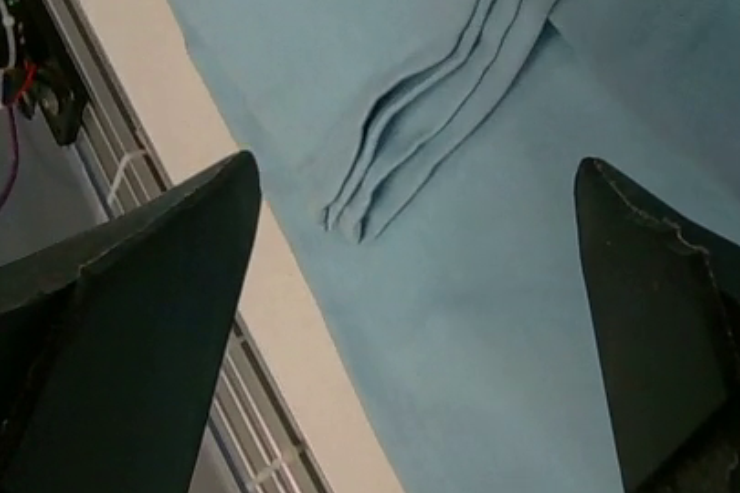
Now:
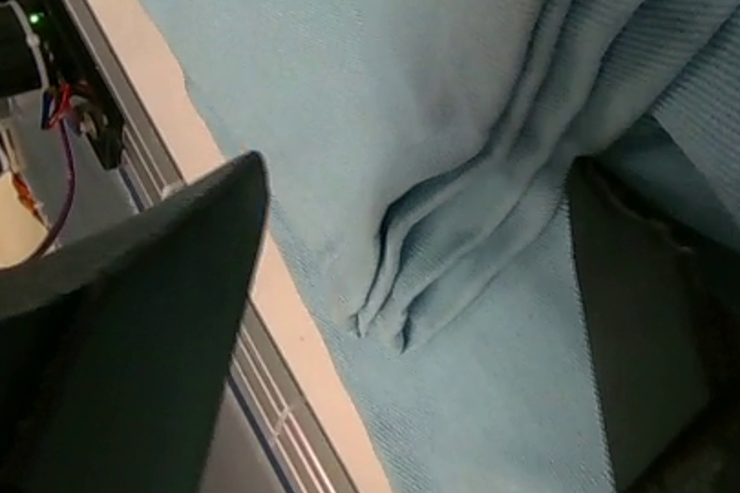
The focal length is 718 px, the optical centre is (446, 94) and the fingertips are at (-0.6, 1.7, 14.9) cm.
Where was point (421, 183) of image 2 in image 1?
[401, 82]
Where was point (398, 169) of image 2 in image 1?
[378, 82]
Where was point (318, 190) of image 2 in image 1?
[303, 117]
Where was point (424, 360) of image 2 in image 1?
[375, 244]
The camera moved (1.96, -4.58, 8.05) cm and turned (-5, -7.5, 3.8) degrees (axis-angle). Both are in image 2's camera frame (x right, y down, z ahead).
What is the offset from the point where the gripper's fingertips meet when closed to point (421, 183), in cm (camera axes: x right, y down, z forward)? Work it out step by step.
Same point in image 1: (401, 82)
Lens distortion: small
Without the rotation = (401, 82) rotated by (5, 7.5, -3.8) degrees = (492, 19)
Disparity in y = 19 − 183 = -164 px
Pixels from centre = 19 − 94 = -75 px
Depth = (focal length × move down − pixels from centre × move ahead) ÷ disparity = (718 × (-4.58) − (-75) × 8.05) ÷ (-164) = (-3288.44 − (-603.75)) ÷ (-164) = -2684.69 ÷ (-164) = 16.4 cm
Right of the camera = (x − centre x) × depth ÷ focal length = (421 − 446) × 16.4 ÷ 718 = -0.6 cm
Down from the camera = (y − centre y) × depth ÷ focal length = (183 − 94) × 16.4 ÷ 718 = 2.0 cm
From the fingertips = (right, down, depth) − fingertips = (-0.6, 2.0, 16.4) − (-0.6, 1.7, 14.9) = (0.0, 0.3, 1.5) cm
Between the fingers? maybe
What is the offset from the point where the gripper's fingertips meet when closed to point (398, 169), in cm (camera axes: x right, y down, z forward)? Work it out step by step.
Same point in image 1: (378, 82)
Lens distortion: small
Without the rotation = (378, 82) rotated by (5, 7.5, -3.8) degrees = (469, 21)
Disparity in y = 21 − 169 = -148 px
Pixels from centre = 21 − 94 = -73 px
Depth = (focal length × move down − pixels from centre × move ahead) ÷ disparity = (718 × (-4.58) − (-73) × 8.05) ÷ (-148) = (-3288.44 − (-587.65)) ÷ (-148) = -2700.79 ÷ (-148) = 18.2 cm
Right of the camera = (x − centre x) × depth ÷ focal length = (398 − 446) × 18.2 ÷ 718 = -1.2 cm
Down from the camera = (y − centre y) × depth ÷ focal length = (169 − 94) × 18.2 ÷ 718 = 1.9 cm
From the fingertips = (right, down, depth) − fingertips = (-1.2, 1.9, 18.2) − (-0.6, 1.7, 14.9) = (-0.6, 0.2, 3.3) cm
Between the fingers? no
